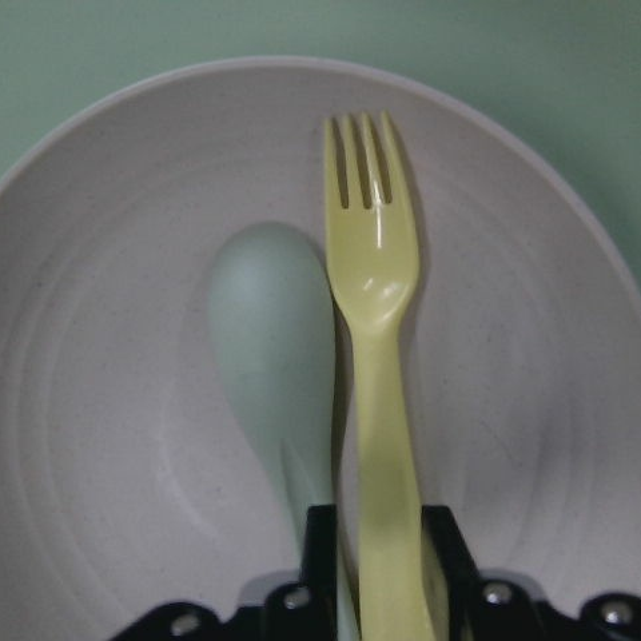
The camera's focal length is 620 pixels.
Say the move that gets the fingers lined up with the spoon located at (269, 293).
left by 29 millimeters; up by 65 millimeters
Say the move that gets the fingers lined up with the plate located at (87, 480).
left by 85 millimeters; up by 8 millimeters
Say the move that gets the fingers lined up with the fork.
left by 1 millimeter; up by 77 millimeters
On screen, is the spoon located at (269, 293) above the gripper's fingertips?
yes
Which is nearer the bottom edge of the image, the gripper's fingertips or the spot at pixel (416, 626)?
the spot at pixel (416, 626)
